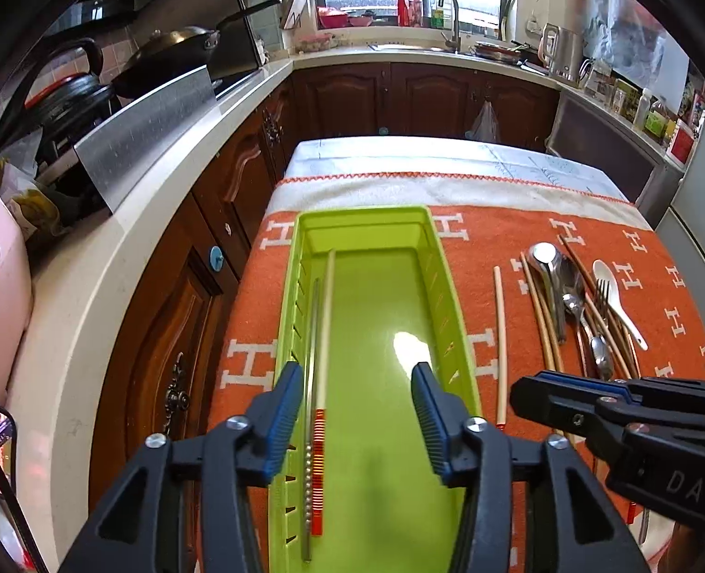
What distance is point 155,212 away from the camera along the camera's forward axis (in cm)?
21.9

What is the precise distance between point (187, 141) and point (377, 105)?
2.831 feet

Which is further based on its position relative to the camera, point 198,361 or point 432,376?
point 198,361

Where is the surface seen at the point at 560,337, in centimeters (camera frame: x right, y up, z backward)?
(18.4, -4.3, -20.1)

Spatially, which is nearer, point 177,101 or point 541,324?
point 541,324

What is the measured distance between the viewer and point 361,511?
0.463ft

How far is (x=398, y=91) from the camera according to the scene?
2.887ft

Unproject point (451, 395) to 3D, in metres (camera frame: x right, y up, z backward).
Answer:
(0.036, -0.039, -0.093)

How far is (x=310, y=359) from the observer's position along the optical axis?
0.678ft

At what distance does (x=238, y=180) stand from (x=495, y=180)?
1.418 ft

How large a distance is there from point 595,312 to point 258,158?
0.653 m

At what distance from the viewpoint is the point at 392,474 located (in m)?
0.156

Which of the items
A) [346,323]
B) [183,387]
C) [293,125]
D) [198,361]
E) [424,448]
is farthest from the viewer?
[293,125]

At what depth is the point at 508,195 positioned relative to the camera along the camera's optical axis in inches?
12.98

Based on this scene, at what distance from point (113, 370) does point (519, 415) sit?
0.935 feet

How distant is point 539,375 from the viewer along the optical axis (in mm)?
109

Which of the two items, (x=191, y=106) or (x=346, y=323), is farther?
(x=191, y=106)

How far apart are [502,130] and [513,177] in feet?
2.866

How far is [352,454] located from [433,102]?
1154 millimetres

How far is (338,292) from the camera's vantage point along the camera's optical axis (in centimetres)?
24.6

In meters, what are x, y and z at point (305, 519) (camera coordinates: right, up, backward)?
(-0.030, -0.147, -0.135)

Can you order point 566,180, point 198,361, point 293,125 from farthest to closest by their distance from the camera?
point 293,125, point 566,180, point 198,361

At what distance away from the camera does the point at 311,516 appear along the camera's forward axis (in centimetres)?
13.5
